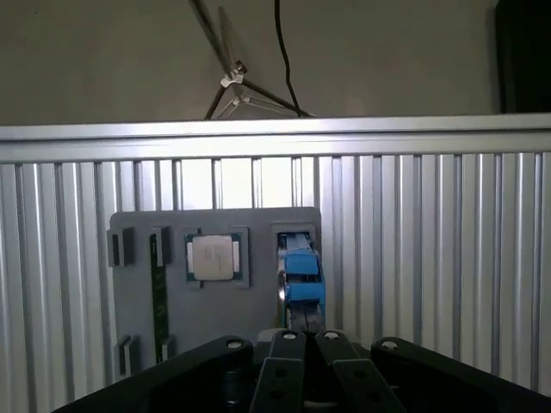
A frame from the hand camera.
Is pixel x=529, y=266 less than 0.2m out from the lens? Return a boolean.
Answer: False
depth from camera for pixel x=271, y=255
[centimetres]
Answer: 33.2cm.
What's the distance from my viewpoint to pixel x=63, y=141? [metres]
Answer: 0.339m.
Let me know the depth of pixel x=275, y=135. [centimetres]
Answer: 34.0cm.
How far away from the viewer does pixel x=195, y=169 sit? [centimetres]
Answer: 33.9cm.
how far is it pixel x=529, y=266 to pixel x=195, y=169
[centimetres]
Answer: 35.2cm.
